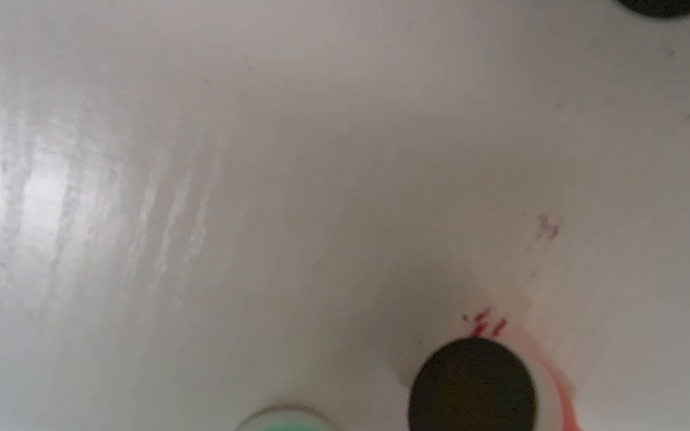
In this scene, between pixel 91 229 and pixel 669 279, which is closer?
pixel 91 229

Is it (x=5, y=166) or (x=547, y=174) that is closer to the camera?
(x=5, y=166)

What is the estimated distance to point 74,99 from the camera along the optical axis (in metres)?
0.08

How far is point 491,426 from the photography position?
88 mm

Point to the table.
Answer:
(90, 190)

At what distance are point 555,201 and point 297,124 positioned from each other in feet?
0.16

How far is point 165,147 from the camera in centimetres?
8.1

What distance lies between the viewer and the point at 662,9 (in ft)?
0.24

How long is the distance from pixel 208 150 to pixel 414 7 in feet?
0.12

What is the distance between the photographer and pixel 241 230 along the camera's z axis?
0.291 ft

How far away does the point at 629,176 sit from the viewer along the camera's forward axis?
0.334ft

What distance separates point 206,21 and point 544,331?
8.4 centimetres

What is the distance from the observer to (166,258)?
87 mm

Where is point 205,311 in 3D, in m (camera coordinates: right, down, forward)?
(-0.026, 0.016, 0.093)

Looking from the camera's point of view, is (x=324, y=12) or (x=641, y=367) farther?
(x=641, y=367)

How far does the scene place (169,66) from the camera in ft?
0.25

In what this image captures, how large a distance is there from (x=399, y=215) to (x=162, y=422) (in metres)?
0.06

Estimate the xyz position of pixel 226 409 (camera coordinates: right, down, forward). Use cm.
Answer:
(-2.4, 3.6, 10.1)
